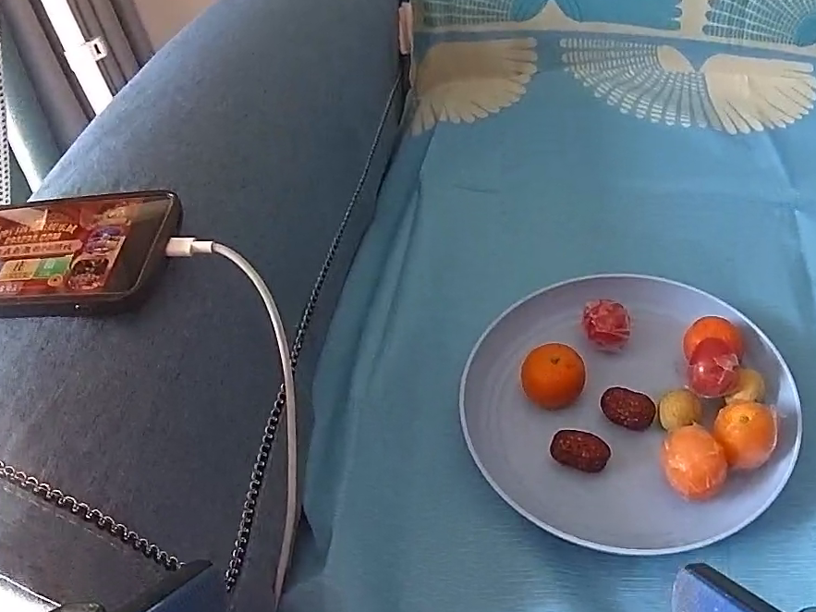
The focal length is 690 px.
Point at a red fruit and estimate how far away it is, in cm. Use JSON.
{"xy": [712, 374], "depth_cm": 36.9}
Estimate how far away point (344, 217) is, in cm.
48.6
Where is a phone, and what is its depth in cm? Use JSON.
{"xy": [60, 253], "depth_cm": 29.7}
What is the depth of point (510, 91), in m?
0.635
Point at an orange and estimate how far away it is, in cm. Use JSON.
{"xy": [554, 374], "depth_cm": 39.1}
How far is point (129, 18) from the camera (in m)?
0.851
